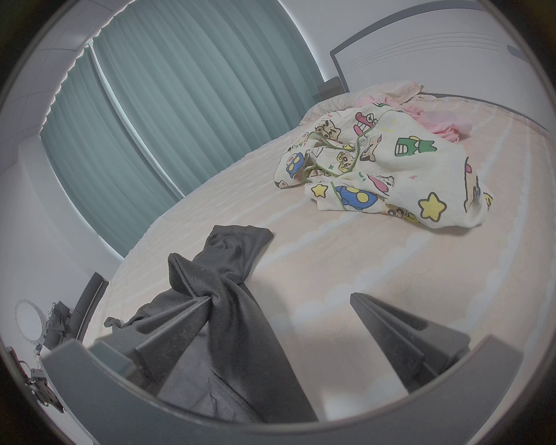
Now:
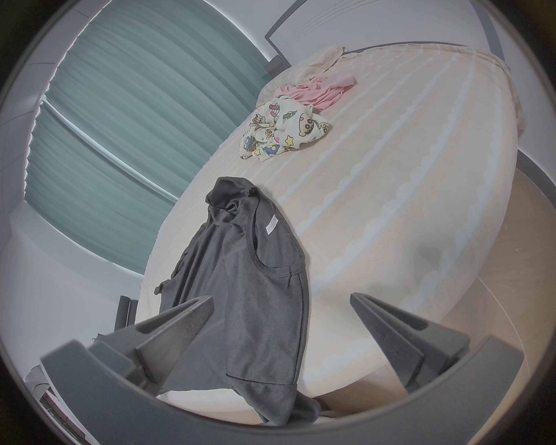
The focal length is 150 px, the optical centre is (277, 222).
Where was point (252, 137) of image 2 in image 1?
[307, 157]
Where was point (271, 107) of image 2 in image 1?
[358, 117]
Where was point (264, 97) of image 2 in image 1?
[314, 116]
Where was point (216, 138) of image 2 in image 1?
[245, 146]
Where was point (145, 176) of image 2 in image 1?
[157, 160]
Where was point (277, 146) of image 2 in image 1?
[373, 197]
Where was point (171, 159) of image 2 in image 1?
[190, 152]
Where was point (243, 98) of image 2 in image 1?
[287, 112]
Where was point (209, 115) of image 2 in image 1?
[245, 118]
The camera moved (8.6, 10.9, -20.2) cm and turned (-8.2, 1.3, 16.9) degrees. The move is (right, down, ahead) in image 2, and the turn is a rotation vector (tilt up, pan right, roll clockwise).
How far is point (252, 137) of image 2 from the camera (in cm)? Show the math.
In image 1: (307, 157)
Lens distortion: too large to triangulate
Depth by eye ≈ 42.8 cm
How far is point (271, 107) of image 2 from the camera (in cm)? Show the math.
In image 1: (358, 117)
Lens distortion: too large to triangulate
Depth by eye ≈ 36.9 cm
